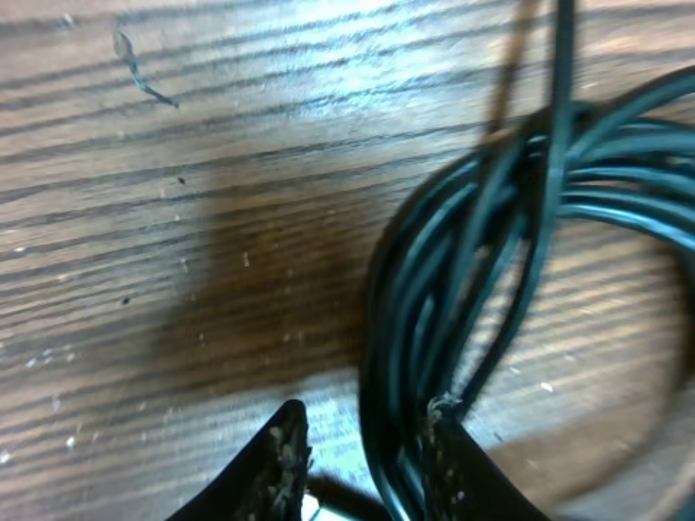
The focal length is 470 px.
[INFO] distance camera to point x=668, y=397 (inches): 4.7
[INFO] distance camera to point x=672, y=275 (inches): 4.5
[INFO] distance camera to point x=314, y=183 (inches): 4.0
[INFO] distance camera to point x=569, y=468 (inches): 4.8
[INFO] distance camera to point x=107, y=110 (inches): 3.8
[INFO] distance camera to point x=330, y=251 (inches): 4.1
